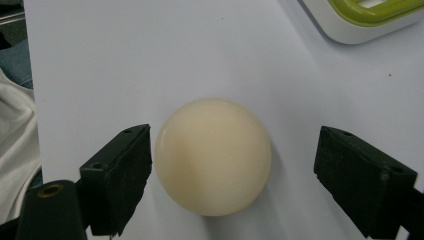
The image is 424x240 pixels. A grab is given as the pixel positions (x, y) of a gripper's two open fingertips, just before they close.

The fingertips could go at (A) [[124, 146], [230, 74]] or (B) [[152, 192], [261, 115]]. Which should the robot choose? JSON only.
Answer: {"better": "B", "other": "slips"}

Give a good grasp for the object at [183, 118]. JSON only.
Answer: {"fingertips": [[144, 168], [279, 147]]}

